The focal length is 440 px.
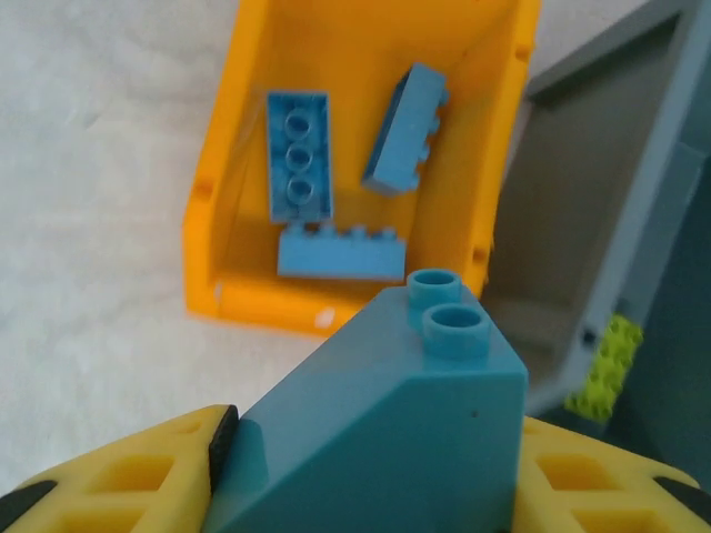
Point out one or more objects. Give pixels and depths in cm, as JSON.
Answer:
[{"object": "blue sloped brick", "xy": [378, 422], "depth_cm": 6.1}]

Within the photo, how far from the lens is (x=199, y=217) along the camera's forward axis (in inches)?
6.29

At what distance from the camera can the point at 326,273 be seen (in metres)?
0.212

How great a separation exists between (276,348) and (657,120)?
20.0cm

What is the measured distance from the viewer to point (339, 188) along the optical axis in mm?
244

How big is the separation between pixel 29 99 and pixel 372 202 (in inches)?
7.14

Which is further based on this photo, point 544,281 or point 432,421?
point 544,281

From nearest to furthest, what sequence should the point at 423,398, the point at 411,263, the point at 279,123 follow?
the point at 423,398 → the point at 279,123 → the point at 411,263

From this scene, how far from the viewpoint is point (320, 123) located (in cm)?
21.9

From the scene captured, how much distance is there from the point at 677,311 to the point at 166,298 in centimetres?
31.7

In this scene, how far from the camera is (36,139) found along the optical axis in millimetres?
215

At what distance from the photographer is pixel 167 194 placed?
0.228m

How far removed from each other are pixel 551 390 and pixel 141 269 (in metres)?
0.199

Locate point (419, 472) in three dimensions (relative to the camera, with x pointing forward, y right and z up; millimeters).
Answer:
(63, 10, -30)

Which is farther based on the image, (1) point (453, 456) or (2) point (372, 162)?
(2) point (372, 162)

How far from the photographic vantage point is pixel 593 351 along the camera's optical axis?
14.9cm

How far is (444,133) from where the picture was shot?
229 millimetres

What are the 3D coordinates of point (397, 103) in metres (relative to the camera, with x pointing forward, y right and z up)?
(0.223, 0.025, 0.084)
